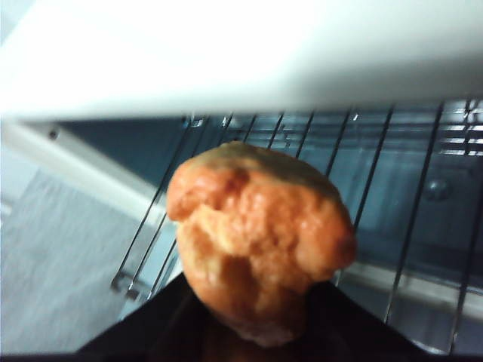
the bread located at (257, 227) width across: 2 in.
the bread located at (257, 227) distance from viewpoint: 3 in.
